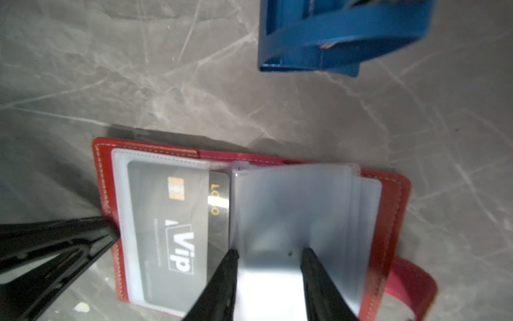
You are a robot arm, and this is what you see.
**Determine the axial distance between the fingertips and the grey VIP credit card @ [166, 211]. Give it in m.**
Roughly 0.015 m.

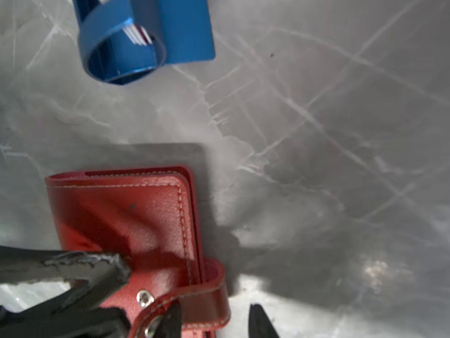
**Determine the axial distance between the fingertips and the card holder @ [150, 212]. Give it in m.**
Roughly 0.023 m.

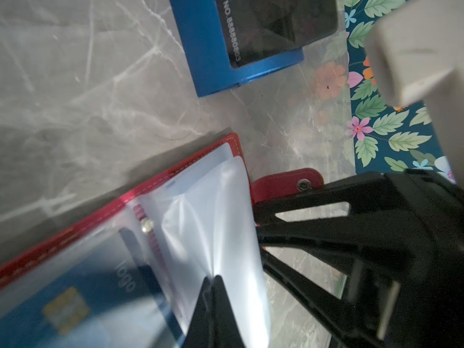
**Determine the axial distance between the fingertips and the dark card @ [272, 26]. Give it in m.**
Roughly 0.054 m.

